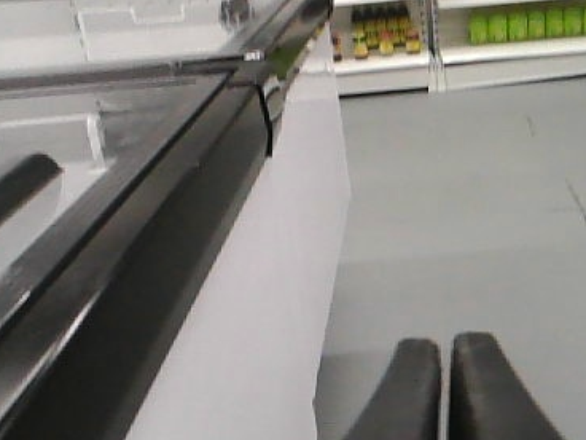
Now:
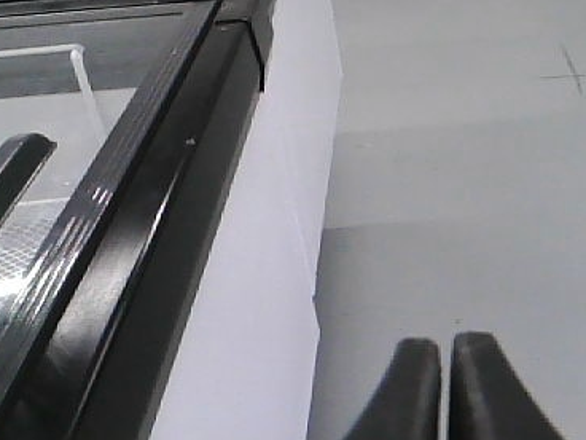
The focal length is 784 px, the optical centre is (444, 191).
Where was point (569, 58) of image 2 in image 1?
[574, 191]
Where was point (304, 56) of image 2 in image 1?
[313, 158]
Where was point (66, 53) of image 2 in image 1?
[80, 122]
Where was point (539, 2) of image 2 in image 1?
[543, 143]
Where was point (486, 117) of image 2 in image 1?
[493, 245]
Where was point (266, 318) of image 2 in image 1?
[262, 386]
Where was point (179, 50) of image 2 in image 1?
[190, 103]
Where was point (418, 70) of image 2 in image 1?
[425, 203]
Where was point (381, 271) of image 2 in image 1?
hidden
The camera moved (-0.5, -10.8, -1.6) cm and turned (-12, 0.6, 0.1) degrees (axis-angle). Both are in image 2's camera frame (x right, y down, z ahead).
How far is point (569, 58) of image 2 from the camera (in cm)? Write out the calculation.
In image 1: (574, 191)
Lens distortion: small
Corrected for the turn = (574, 191) rotated by (12, -0.6, -0.1) degrees = (568, 24)
Parallax in y = 24 − 58 = -34 px
Pixels from centre = 24 − 191 = -167 px
Depth = (focal length × move down − pixels from centre × move ahead) ÷ parallax = (784 × (-10.8) − (-167) × (-1.6)) ÷ (-34) = (-8467.2 − 267.2) ÷ (-34) = -8734.4 ÷ (-34) = 256.9 cm
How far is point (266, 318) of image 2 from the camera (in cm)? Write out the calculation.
In image 1: (262, 386)
Lens distortion: small
Corrected for the turn = (262, 386) rotated by (12, -0.6, -0.1) degrees = (259, 219)
Parallax in y = 219 − 318 = -99 px
Pixels from centre = 219 − 191 = 28 px
Depth = (focal length × move down − pixels from centre × move ahead) ÷ parallax = (784 × (-10.8) − 28 × (-1.6)) ÷ (-99) = (-8467.2 − (-44.8)) ÷ (-99) = -8422.4 ÷ (-99) = 85.1 cm
